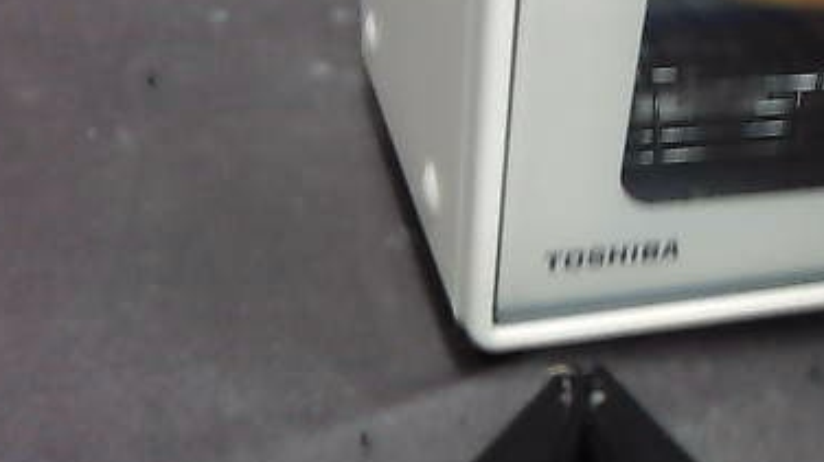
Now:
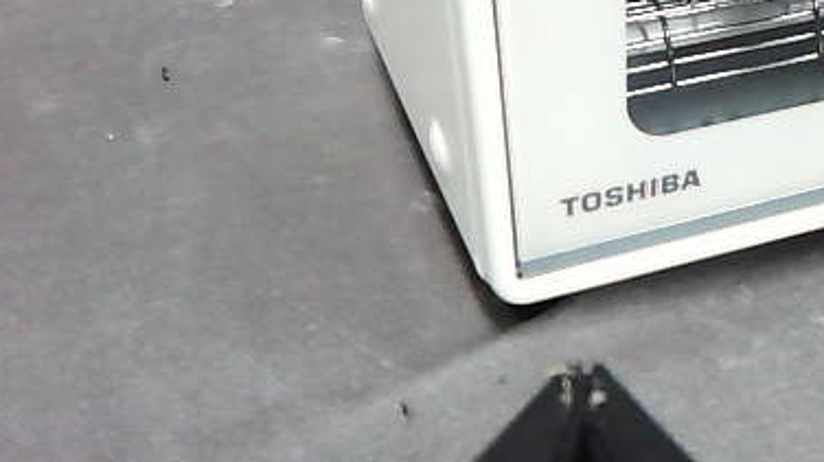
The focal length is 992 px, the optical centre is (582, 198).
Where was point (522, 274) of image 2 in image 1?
[498, 321]
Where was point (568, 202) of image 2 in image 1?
[552, 257]
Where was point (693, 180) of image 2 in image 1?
[672, 251]
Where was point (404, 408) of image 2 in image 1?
[364, 438]
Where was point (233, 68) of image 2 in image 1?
[221, 83]
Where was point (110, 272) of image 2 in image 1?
[79, 269]
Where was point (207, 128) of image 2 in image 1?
[189, 138]
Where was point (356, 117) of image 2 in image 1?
[339, 146]
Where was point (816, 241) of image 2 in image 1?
[778, 324]
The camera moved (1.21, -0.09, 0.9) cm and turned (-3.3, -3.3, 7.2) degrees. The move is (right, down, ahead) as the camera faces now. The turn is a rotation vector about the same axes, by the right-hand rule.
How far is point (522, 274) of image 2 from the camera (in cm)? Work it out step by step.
Same point in image 1: (498, 321)
Lens distortion: small
Without the rotation = (498, 321) rotated by (3.3, 3.3, -7.2) degrees = (568, 269)
Shift in x = 568 - 522 = 46 px
Pixels from centre = 568 - 582 = -14 px
Depth = (focal length * move right - pixels from centre * move ahead) / shift = (992 * 1.21 - (-14) * 0.9) / 46 = (1200.32 - (-12.6)) / 46 = 1212.92 / 46 = 26.4 cm
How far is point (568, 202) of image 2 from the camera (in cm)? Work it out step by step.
Same point in image 1: (552, 257)
Lens distortion: small
Without the rotation = (552, 257) rotated by (3.3, 3.3, -7.2) degrees = (613, 200)
Shift in x = 613 - 568 = 45 px
Pixels from centre = 613 - 582 = 31 px
Depth = (focal length * move right - pixels from centre * move ahead) / shift = (992 * 1.21 - 31 * 0.9) / 45 = (1200.32 - 27.9) / 45 = 1172.42 / 45 = 26.1 cm
